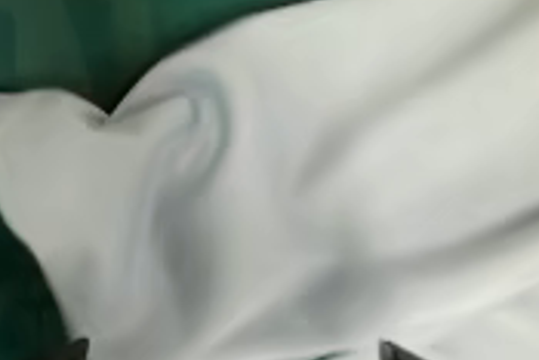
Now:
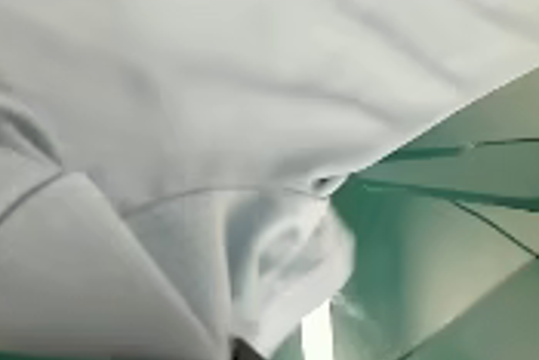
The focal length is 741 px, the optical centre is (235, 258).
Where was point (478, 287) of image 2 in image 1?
out of view
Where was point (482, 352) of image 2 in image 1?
out of view
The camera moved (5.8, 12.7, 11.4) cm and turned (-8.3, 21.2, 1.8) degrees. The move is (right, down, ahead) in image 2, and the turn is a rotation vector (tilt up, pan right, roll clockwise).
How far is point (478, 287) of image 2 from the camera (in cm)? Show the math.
In image 1: out of view, so can't triangulate
Depth by eye ~ 44.0 cm
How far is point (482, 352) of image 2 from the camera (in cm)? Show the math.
In image 1: out of view, so can't triangulate
Depth by eye ~ 46.6 cm
